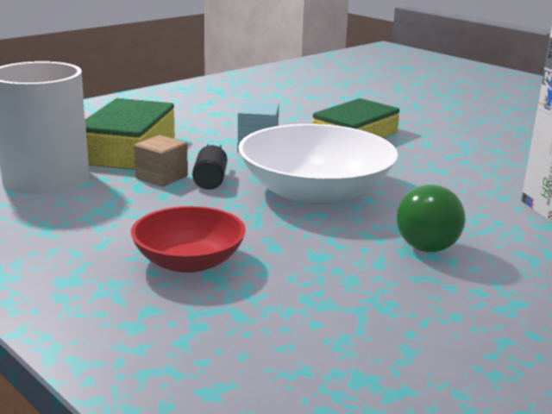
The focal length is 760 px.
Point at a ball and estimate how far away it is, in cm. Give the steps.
Pixel: (430, 218)
Opposite edges: (397, 218), (465, 218)
Size in the image = 465 − 397 = 68 px
Real size ≈ 5.1 cm
Distance = focal length × real size / size in the image = 760 × 5.1 / 68 = 57.0 cm
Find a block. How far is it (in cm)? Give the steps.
Pixel: (160, 160)
Opposite edges: (134, 161), (187, 161)
Size in the image = 187 − 134 = 53 px
Real size ≈ 4.9 cm
Distance = focal length × real size / size in the image = 760 × 4.9 / 53 = 70.3 cm
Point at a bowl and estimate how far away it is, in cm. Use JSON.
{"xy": [188, 237], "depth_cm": 59.5}
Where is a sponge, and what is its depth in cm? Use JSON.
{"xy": [126, 130], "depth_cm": 72.3}
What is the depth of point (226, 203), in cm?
67.4
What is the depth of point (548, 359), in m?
0.470
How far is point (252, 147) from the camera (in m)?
0.714
